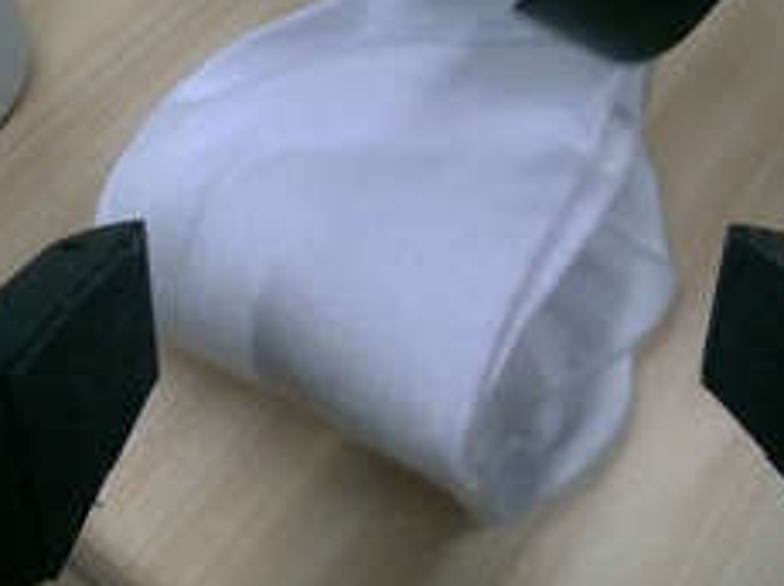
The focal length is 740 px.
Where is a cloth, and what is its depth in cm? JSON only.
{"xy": [383, 175], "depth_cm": 13.1}
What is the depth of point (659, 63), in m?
0.195
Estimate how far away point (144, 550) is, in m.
0.140
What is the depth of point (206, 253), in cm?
11.5
